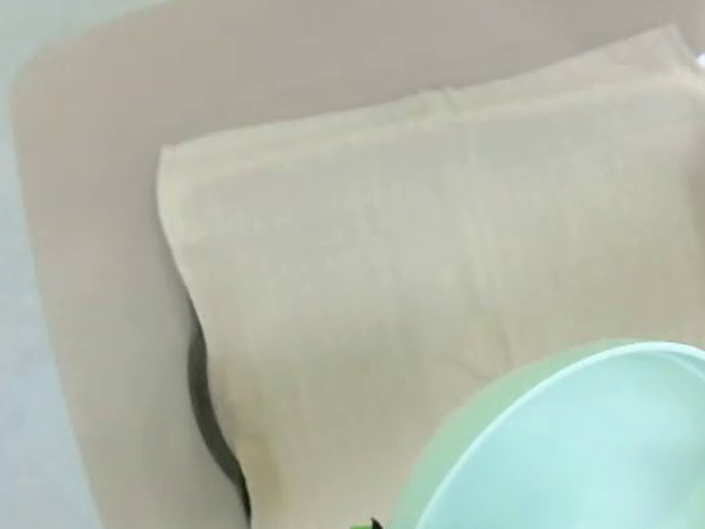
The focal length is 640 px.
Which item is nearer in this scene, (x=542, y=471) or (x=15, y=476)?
(x=542, y=471)

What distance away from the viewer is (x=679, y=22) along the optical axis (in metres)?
0.491

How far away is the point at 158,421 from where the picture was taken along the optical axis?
41.9 centimetres

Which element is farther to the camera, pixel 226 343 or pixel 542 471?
pixel 226 343

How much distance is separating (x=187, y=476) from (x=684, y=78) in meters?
0.507

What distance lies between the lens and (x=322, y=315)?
16.91 inches

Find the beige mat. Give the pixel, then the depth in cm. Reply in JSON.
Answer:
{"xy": [459, 270], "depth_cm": 43.9}

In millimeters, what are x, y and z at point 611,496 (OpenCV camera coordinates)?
(69, 60, 154)

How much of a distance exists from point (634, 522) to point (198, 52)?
0.407 meters

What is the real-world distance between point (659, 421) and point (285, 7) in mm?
398

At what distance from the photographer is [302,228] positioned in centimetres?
43.1

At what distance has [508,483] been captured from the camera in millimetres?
148

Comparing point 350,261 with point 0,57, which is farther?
point 0,57

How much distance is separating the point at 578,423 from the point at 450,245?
11.70 inches

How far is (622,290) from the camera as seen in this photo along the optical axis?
44.8cm

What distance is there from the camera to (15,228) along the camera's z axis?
120.8 centimetres

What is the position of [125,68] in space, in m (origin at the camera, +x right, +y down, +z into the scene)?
(-0.162, -0.145, 0.433)

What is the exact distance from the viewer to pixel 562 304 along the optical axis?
441mm
